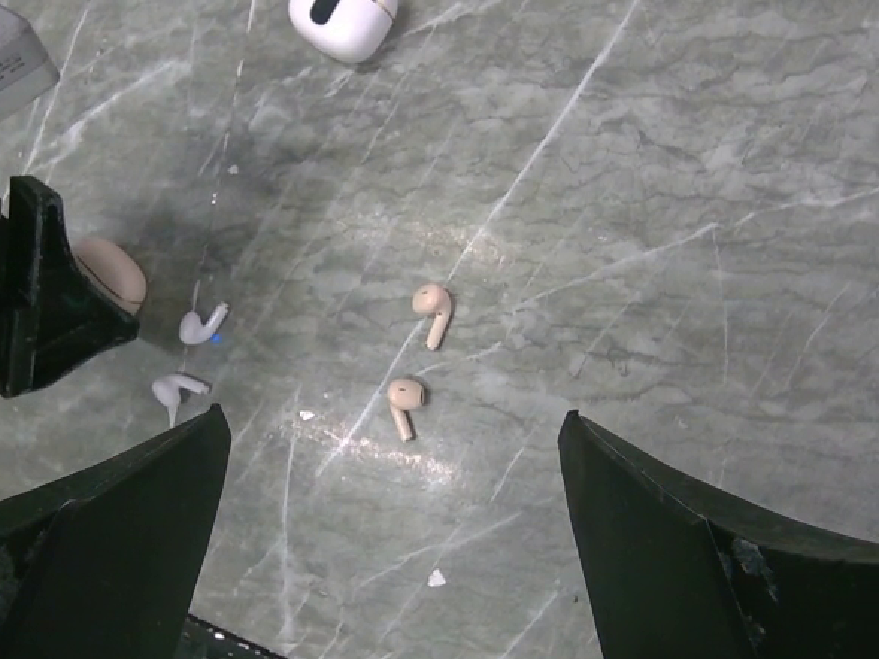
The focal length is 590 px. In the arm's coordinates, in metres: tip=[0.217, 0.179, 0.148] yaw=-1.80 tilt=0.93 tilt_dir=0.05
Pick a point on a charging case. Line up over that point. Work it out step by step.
Charging case: pixel (343, 29)
Going straight down, the gripper lands at: (504, 394)
Offset right in the image ~ -0.073 m
Offset up in the image ~ 0.176 m
Image right, in the arm's axes = (cos(yaw), sin(yaw)) = (cos(-1.80), sin(-1.80)) = (-0.227, -0.974)
Image up, in the arm's axes = (-sin(yaw), cos(yaw)) = (0.974, -0.227)
Move = offset right * image right + offset up * image up = -0.073 * (-0.227, -0.974) + 0.176 * (0.974, -0.227) = (0.188, 0.031) m
Goal = tip + move = (0.217, 0.179) + (0.188, 0.031) = (0.405, 0.210) m
Length of the move = sqrt(0.188**2 + 0.031**2) = 0.191 m
Already lined up (within 0.02 m)? 0.191 >= 0.02, so no
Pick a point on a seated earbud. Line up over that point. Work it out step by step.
Seated earbud: pixel (194, 331)
Going straight down, the gripper lands at: (504, 394)
Offset right in the image ~ -0.169 m
Offset up in the image ~ 0.032 m
Image right, in the arm's axes = (cos(yaw), sin(yaw)) = (cos(-1.80), sin(-1.80)) = (-0.227, -0.974)
Image up, in the arm's axes = (-sin(yaw), cos(yaw)) = (0.974, -0.227)
Move = offset right * image right + offset up * image up = -0.169 * (-0.227, -0.974) + 0.032 * (0.974, -0.227) = (0.070, 0.157) m
Goal = tip + move = (0.217, 0.179) + (0.070, 0.157) = (0.287, 0.336) m
Length of the move = sqrt(0.070**2 + 0.157**2) = 0.172 m
Already lined up (within 0.02 m)? 0.172 >= 0.02, so no
